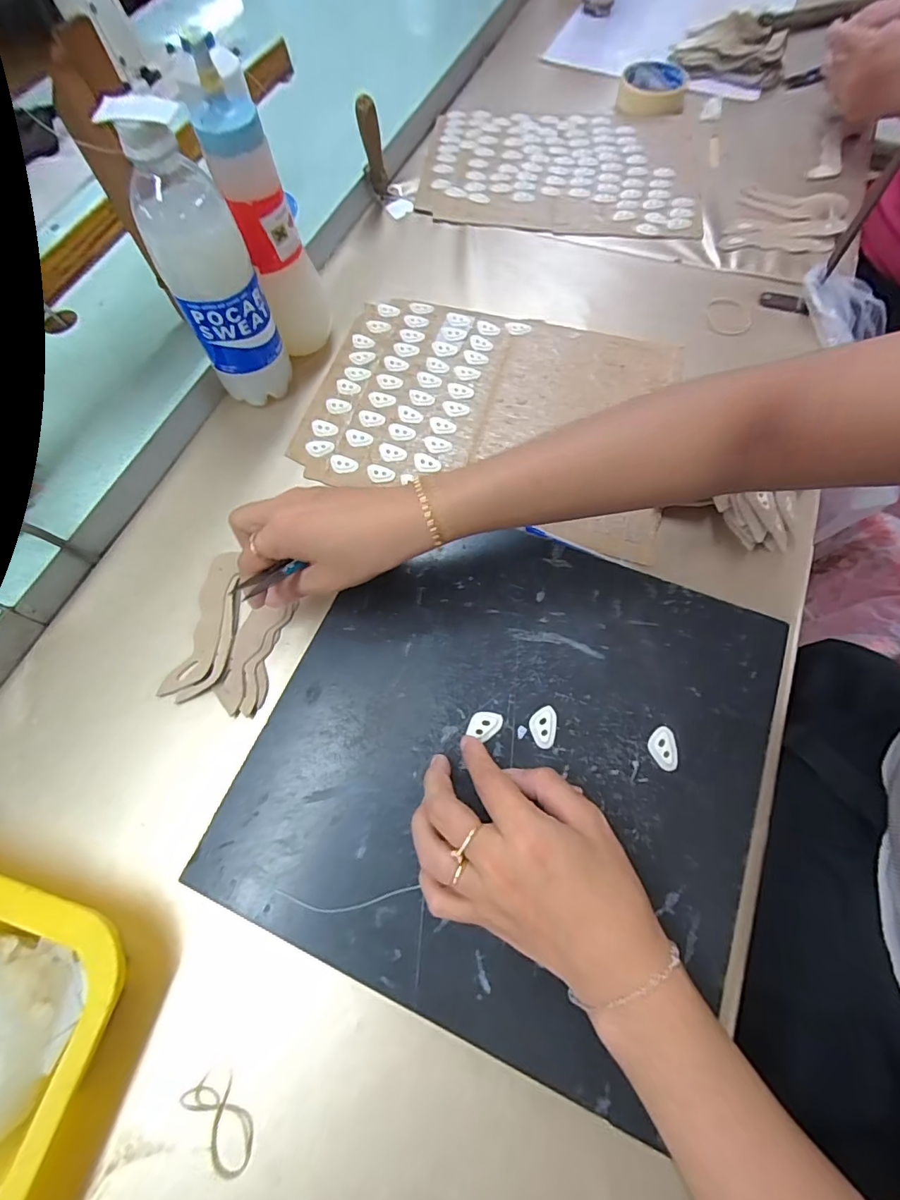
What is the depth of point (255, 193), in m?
0.376
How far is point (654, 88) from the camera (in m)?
0.625
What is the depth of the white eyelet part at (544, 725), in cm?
31.8
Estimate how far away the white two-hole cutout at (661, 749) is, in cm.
31.1
